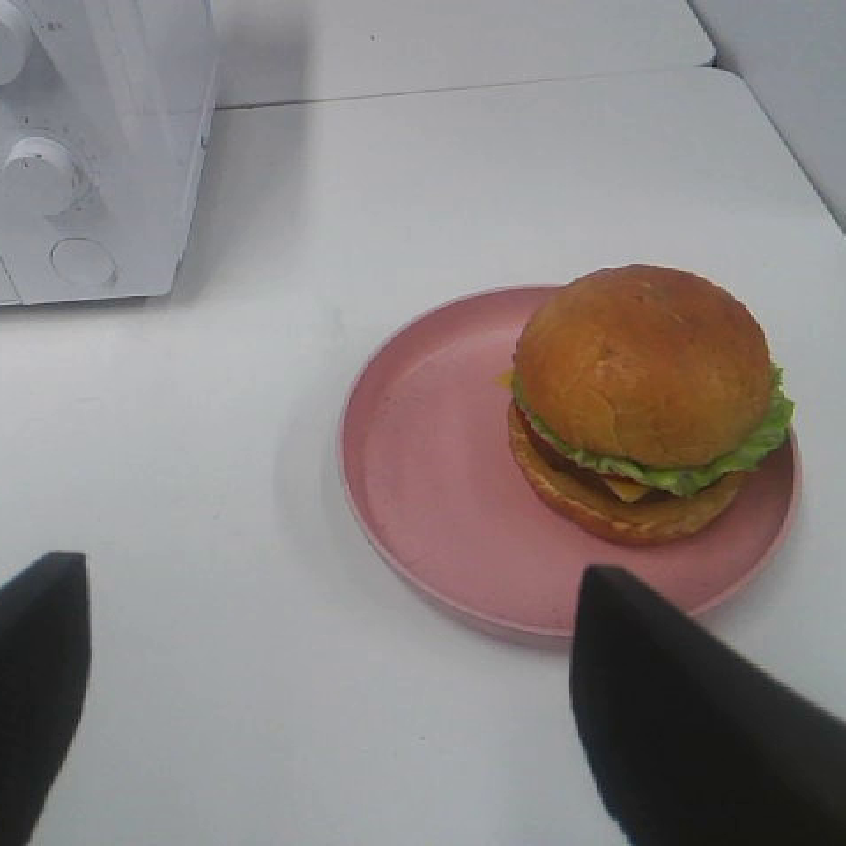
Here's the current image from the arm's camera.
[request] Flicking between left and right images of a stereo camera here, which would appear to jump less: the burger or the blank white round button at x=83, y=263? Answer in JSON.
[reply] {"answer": "the blank white round button"}
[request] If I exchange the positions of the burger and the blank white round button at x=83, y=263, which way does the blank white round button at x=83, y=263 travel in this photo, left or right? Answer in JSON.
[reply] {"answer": "right"}
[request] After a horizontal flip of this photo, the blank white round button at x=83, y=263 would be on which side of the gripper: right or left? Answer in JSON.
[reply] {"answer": "right"}
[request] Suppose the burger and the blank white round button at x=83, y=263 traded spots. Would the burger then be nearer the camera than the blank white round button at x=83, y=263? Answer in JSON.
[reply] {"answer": "no"}
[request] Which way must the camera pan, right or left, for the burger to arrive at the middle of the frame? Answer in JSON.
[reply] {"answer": "right"}
